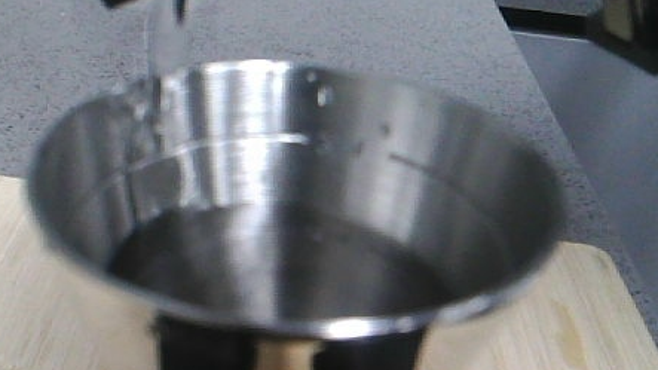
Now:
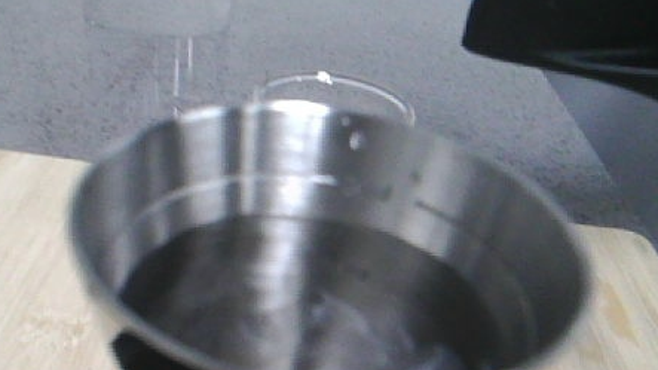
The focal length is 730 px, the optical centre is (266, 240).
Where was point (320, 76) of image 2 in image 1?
hidden
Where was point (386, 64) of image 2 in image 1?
[365, 55]
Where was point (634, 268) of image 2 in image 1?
[596, 290]
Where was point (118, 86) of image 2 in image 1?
[84, 87]
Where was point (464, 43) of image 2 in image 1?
moved
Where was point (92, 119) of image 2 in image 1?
hidden
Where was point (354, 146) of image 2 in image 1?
moved
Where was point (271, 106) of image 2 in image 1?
moved
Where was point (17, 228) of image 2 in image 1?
out of view
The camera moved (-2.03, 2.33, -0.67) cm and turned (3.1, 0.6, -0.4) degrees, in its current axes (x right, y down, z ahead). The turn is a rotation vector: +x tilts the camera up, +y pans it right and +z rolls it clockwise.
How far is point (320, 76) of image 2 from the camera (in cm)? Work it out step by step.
Match in image 1: hidden, so can't triangulate
Depth: about 44.7 cm
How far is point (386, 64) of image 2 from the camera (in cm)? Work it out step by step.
Match in image 1: (365, 55)
Lens distortion: small
Without the rotation = (365, 55) rotated by (-3.1, -0.6, 0.4) degrees = (357, 97)
Disparity in y = 97 - 64 = 33 px
Pixels from centre = 97 - 240 = -143 px
Depth = (focal length * move down - pixels from centre * move ahead) / disparity = (730 * 2.33 - (-143) * (-0.67)) / 33 = (1700.9 - 95.81) / 33 = 1605.09 / 33 = 48.6 cm
